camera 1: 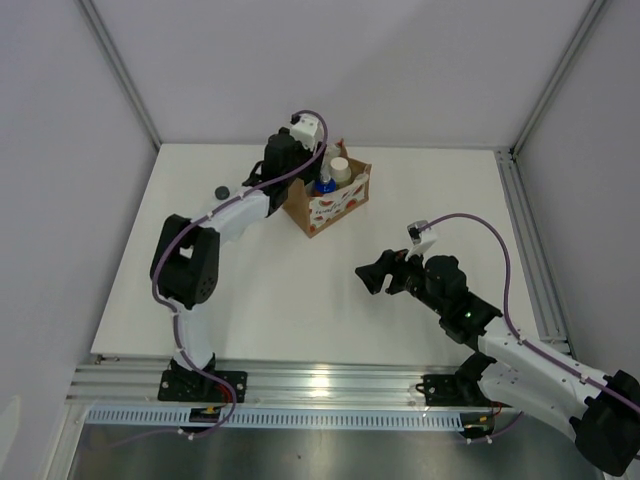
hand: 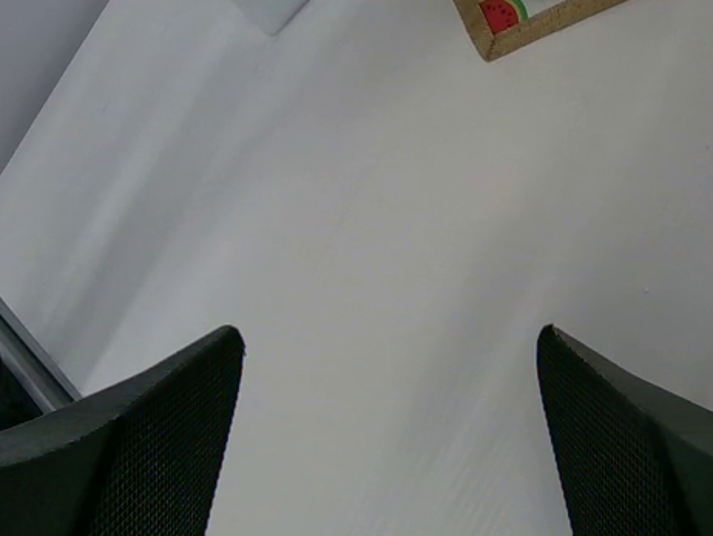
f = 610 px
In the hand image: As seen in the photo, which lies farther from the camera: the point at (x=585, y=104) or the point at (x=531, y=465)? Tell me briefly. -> The point at (x=585, y=104) is more distant.
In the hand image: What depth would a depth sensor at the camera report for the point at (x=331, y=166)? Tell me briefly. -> 16.7 inches, roughly.
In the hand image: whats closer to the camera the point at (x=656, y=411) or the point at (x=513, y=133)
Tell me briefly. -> It looks like the point at (x=656, y=411) is nearer.
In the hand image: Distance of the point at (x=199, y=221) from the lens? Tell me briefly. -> Roughly 19.0 inches from the viewpoint.
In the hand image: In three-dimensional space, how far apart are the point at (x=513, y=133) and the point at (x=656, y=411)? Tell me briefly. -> It's about 11.2 inches.
